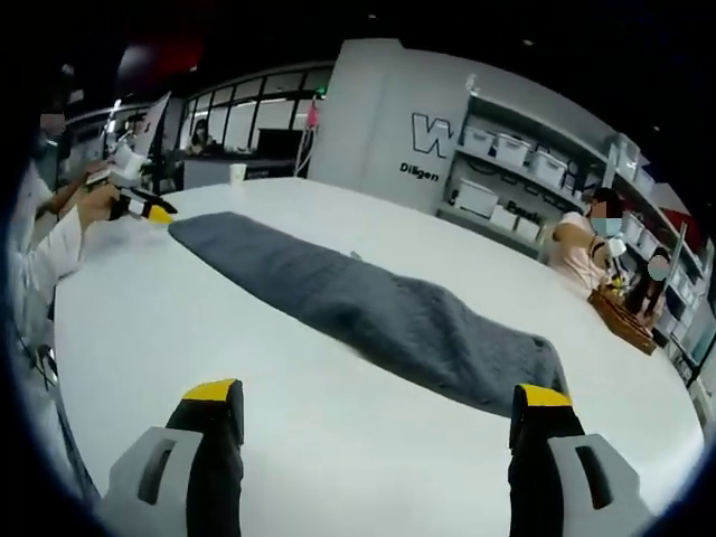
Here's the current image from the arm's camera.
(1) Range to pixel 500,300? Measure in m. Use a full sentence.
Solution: Looking through the camera, pixel 500,300 is about 0.43 m away.
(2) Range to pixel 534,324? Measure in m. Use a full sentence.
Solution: Looking through the camera, pixel 534,324 is about 0.37 m away.
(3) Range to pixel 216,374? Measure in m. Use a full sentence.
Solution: Looking through the camera, pixel 216,374 is about 0.16 m away.
